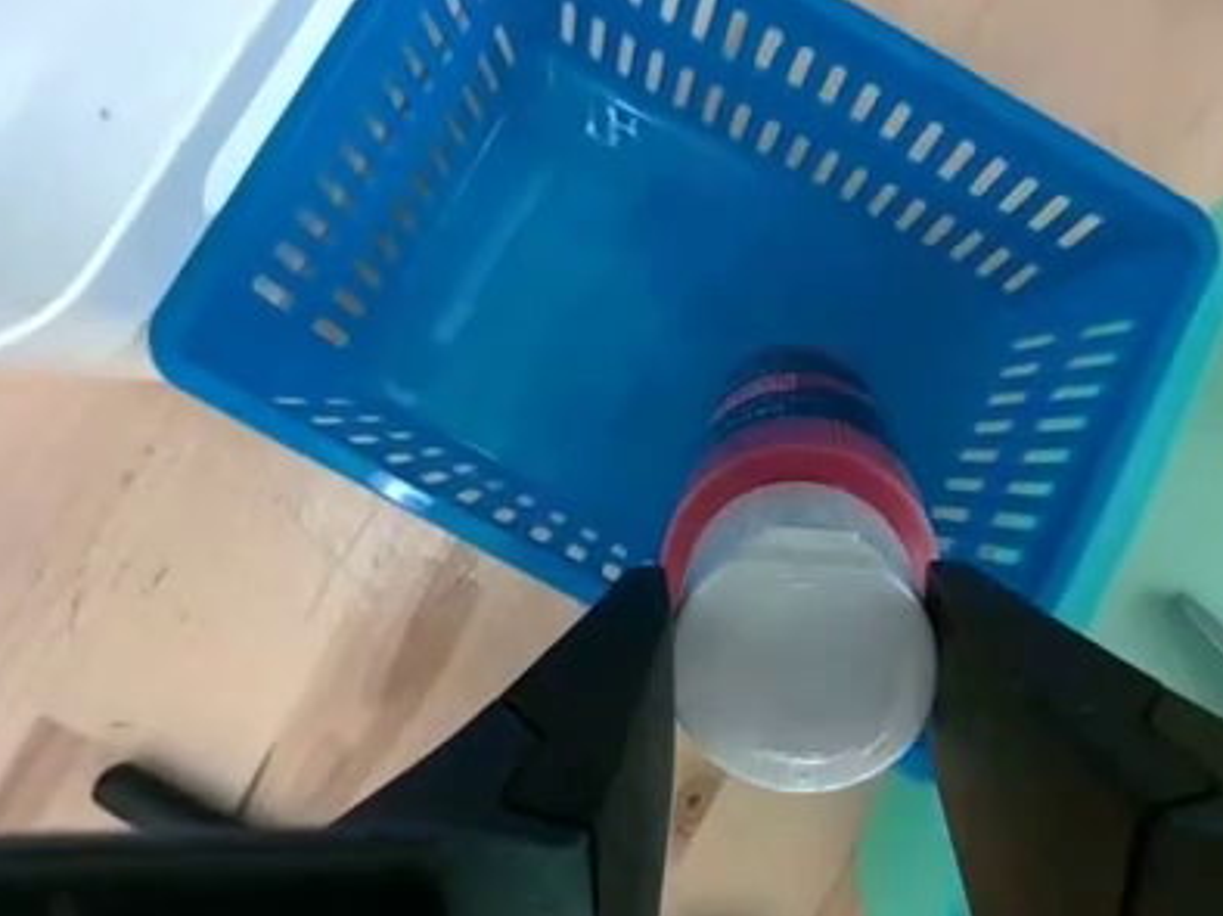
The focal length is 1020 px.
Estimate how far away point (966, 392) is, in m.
0.228
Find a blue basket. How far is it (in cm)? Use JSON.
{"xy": [625, 172], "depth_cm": 22.6}
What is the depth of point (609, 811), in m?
0.065
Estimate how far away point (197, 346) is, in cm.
16.1
